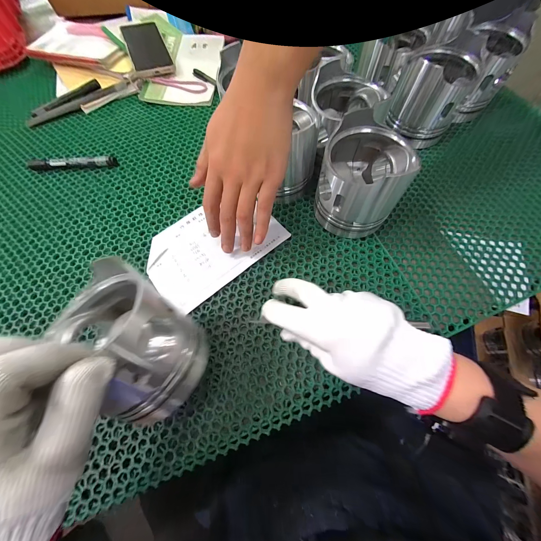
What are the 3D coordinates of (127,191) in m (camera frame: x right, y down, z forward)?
(-0.233, -0.130, 0.375)

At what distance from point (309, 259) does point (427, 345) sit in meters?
0.17

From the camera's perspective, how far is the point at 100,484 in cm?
22.9

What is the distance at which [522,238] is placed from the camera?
31.3cm

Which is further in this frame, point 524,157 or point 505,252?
point 524,157

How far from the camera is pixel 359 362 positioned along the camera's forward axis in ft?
0.62

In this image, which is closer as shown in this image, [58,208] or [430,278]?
[430,278]

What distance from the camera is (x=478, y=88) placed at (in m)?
0.36

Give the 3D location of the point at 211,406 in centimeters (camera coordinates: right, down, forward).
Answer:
(-6.4, 14.8, 25.1)

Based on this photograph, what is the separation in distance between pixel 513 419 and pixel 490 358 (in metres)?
0.73

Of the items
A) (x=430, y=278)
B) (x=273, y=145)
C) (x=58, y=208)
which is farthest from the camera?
(x=58, y=208)

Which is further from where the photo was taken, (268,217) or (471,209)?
(471,209)

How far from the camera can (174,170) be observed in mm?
388

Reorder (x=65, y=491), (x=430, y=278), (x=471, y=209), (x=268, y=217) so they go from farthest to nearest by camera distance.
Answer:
(x=471, y=209) → (x=430, y=278) → (x=268, y=217) → (x=65, y=491)

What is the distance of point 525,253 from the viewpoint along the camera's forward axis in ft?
1.00

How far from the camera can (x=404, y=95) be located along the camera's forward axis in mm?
352

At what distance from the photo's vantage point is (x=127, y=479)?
229 mm

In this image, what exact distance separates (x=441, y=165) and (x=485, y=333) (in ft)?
2.10

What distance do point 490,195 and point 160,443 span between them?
538mm

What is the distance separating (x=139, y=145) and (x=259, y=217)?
0.32m

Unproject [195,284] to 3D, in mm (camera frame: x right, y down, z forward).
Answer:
(-99, 18, 302)

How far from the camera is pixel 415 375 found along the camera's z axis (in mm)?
177

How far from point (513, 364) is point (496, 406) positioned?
66.1 centimetres
